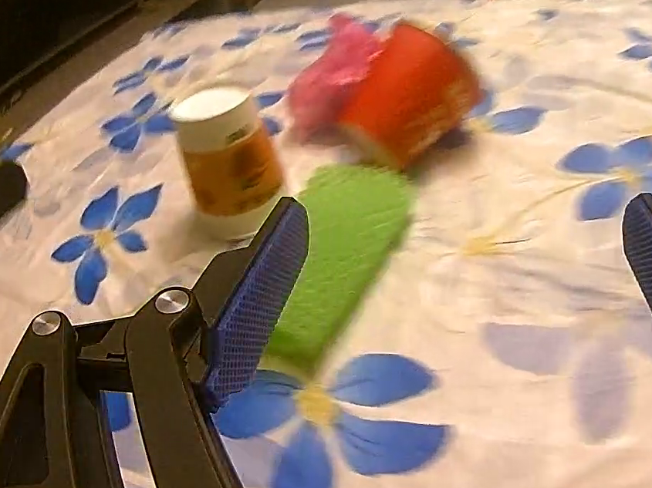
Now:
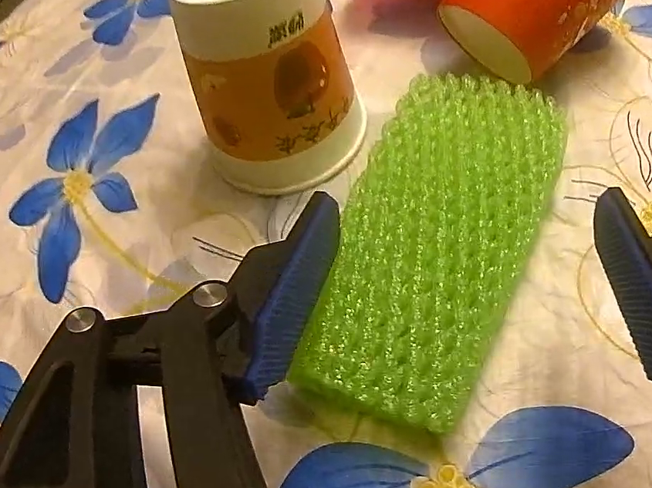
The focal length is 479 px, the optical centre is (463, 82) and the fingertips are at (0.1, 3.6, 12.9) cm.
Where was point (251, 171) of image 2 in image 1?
[221, 225]
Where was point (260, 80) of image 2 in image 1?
[222, 165]
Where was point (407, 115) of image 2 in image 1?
[309, 189]
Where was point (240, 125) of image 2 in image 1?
[212, 192]
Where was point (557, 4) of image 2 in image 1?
[404, 117]
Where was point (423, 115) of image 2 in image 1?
[319, 189]
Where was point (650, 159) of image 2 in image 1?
[482, 212]
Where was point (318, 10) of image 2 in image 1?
[255, 126]
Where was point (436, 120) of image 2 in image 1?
[328, 189]
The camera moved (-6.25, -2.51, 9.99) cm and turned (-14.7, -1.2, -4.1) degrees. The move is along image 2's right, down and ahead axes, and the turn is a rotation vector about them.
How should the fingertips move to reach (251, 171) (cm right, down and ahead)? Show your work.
Match in image 1: (221, 225)
Lens distortion: too large to triangulate
Depth by eye ≈ 15.9 cm
Right of the camera ≈ -7.6 cm
Down from the camera ≈ 3.2 cm
Offset = (right, down, depth) - fingertips = (-7.6, 3.2, 15.9) - (0.1, 3.6, 12.9) = (-7.7, -0.4, 3.0) cm
Between the fingers? no
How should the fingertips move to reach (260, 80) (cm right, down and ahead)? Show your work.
Match in image 1: (222, 165)
Lens distortion: too large to triangulate
Depth by eye ≈ 14.0 cm
Right of the camera ≈ -6.3 cm
Down from the camera ≈ -0.1 cm
Offset = (right, down, depth) - fingertips = (-6.3, -0.1, 14.0) - (0.1, 3.6, 12.9) = (-6.4, -3.7, 1.1) cm
Between the fingers? no
